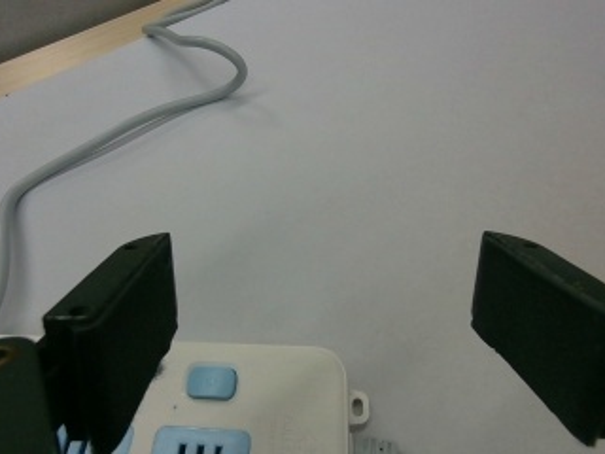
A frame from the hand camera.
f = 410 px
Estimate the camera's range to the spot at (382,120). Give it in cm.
27.8

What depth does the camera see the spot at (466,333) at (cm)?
18.9

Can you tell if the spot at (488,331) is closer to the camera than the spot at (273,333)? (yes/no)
Yes.

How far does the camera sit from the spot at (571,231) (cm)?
21.9

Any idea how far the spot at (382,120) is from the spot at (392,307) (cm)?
13.7

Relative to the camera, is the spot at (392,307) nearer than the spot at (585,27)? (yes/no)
Yes.

